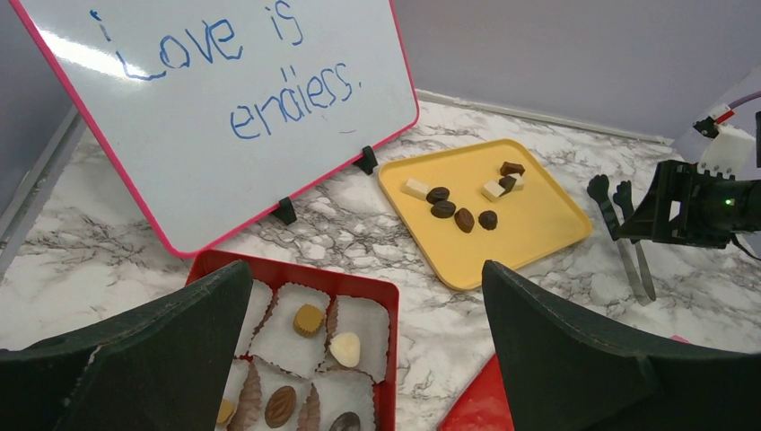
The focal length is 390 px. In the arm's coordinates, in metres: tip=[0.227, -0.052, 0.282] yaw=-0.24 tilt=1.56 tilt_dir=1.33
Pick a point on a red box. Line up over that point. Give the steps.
Red box: pixel (275, 273)
Going straight down, the gripper lands at: (299, 419)
Error right in the picture ≈ -0.043 m
Error up in the picture ≈ 0.129 m
Picture right, in the arm's axes = (cos(yaw), sin(yaw)) = (cos(-0.24), sin(-0.24)) = (0.971, -0.238)
Picture up, in the arm's axes = (-sin(yaw), cos(yaw)) = (0.238, 0.971)
Move = error right × picture right + error up × picture up = -0.043 × (0.971, -0.238) + 0.129 × (0.238, 0.971) = (-0.011, 0.135) m
New position = tip + move = (0.227, -0.052) + (-0.011, 0.135) = (0.216, 0.083) m
Length of the move = √((-0.011)² + 0.135²) = 0.135 m
Lined up already (within 0.02 m)? 0.135 ≥ 0.02, so no
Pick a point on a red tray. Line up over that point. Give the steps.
Red tray: pixel (479, 412)
Going straight down, the gripper lands at: (299, 419)
Error right in the picture ≈ 0.183 m
Error up in the picture ≈ 0.018 m
Picture right, in the arm's axes = (cos(yaw), sin(yaw)) = (cos(-0.24), sin(-0.24)) = (0.971, -0.238)
Picture up, in the arm's axes = (-sin(yaw), cos(yaw)) = (0.238, 0.971)
Move = error right × picture right + error up × picture up = 0.183 × (0.971, -0.238) + 0.018 × (0.238, 0.971) = (0.182, -0.026) m
New position = tip + move = (0.227, -0.052) + (0.182, -0.026) = (0.409, -0.078) m
Length of the move = √(0.182² + (-0.026)²) = 0.184 m
Lined up already (within 0.02 m)? 0.184 ≥ 0.02, so no
